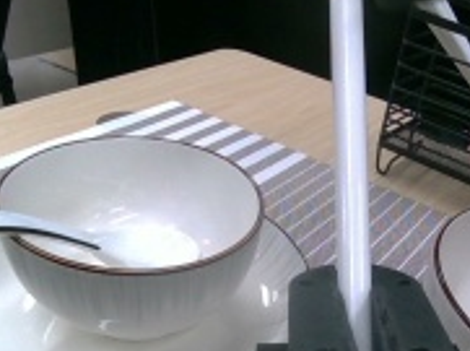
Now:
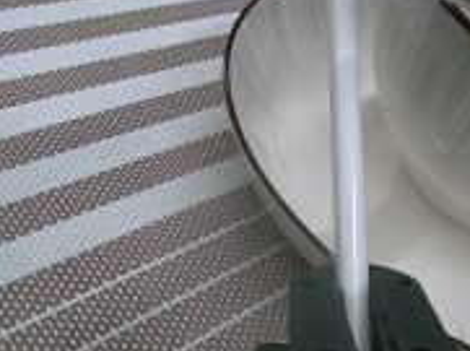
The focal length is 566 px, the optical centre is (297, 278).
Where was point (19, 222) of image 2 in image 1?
out of view
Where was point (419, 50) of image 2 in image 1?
[7, 252]
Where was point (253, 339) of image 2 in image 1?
out of view
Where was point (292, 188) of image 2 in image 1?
out of view
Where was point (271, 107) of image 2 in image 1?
out of view
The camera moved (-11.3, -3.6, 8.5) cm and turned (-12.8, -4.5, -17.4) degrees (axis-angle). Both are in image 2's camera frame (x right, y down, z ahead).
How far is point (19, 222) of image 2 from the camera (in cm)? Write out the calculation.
Same point in image 1: out of view, so can't triangulate
Depth: about 14.7 cm
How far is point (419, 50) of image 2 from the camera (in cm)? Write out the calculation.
Same point in image 1: (7, 252)
Lens distortion: small
Without the rotation = (7, 252) rotated by (12.8, 4.5, 17.4) degrees = (88, 45)
Disparity in x = 88 - 419 = -331 px
Pixels from centre = 88 - 297 = -209 px
Depth = (focal length * move right - pixels from centre * move ahead) / disparity = (566 * (-11.3) - (-209) * 8.5) / (-331) = (-6395.8 - (-1776.5)) / (-331) = -4619.3 / (-331) = 14.0 cm
